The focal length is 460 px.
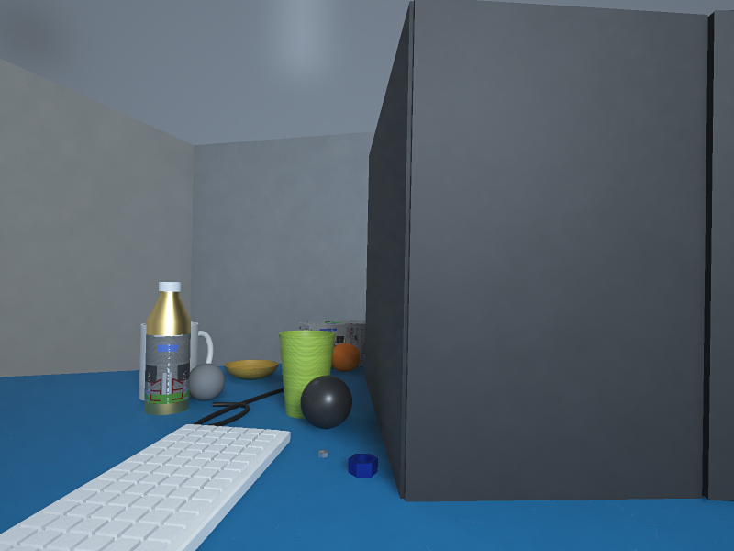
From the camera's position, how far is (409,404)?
396mm

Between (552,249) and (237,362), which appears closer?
(552,249)

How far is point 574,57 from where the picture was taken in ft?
1.34

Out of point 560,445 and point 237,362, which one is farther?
point 237,362

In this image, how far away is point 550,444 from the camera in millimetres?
404

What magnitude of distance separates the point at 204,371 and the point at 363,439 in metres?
0.28

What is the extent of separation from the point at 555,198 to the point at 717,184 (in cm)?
14.5

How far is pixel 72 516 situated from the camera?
0.33 metres

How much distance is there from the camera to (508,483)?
1.317 ft

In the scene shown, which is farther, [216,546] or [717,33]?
[717,33]

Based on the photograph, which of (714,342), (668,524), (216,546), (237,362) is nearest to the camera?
(216,546)

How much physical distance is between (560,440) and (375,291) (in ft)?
1.14

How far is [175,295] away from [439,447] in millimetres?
439

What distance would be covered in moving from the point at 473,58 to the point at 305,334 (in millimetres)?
443

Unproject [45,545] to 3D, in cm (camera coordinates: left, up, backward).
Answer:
(20.7, -17.4, -29.5)

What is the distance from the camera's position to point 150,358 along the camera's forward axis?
63.2 centimetres

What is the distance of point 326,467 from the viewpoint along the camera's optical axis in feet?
1.52

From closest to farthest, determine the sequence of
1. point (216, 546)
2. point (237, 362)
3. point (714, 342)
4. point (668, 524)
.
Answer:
point (216, 546) → point (668, 524) → point (714, 342) → point (237, 362)

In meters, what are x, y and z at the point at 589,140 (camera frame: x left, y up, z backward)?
(-0.199, 0.121, -0.409)

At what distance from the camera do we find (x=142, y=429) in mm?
569

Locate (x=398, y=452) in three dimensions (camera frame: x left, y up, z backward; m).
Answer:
(-0.029, -0.161, -0.416)

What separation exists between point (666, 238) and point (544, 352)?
0.15 metres

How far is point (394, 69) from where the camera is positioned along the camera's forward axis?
1.659ft
